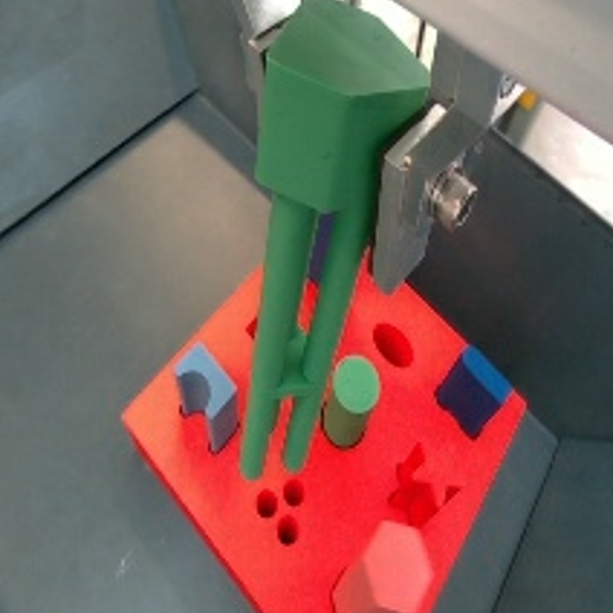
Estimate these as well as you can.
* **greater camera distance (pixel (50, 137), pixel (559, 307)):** pixel (50, 137)
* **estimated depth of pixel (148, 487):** 364 millimeters
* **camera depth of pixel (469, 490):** 340 millimeters
